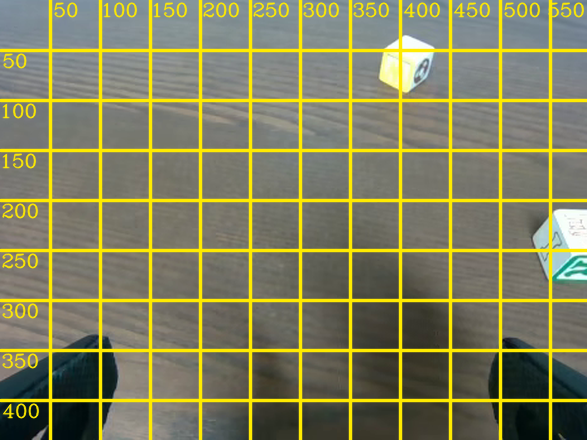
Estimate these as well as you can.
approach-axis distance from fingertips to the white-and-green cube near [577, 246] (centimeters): 11.6
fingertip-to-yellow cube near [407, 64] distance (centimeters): 28.9
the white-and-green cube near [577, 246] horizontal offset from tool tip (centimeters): 14.8 right
